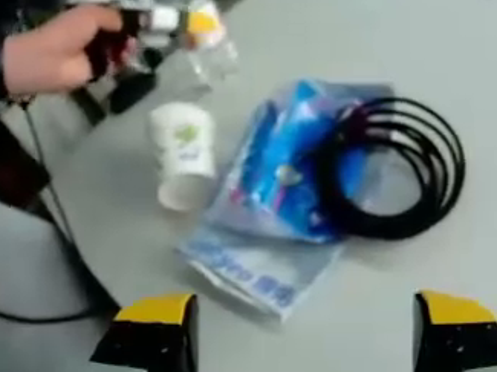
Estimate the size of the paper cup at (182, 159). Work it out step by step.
Physical size ~ 10.2 cm
Edge pixels: (182, 101), (182, 212)
Size in the image = 212 - 101 = 111 px
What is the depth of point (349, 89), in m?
0.277
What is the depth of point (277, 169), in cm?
24.2
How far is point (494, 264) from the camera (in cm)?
16.6
